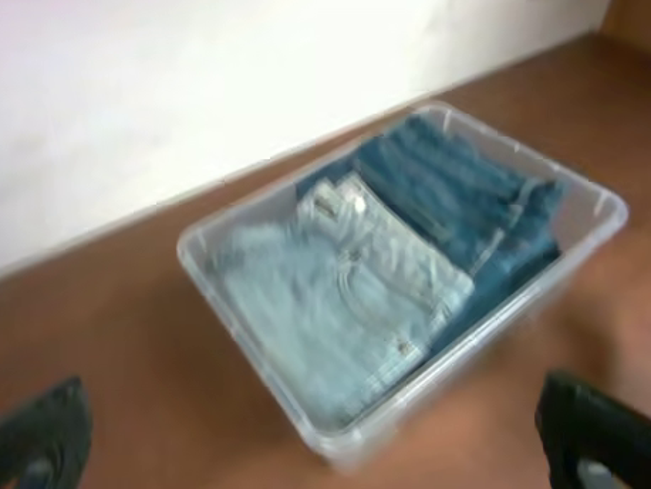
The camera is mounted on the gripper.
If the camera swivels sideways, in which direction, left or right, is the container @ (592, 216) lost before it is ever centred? left
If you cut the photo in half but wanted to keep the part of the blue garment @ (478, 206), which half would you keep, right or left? right
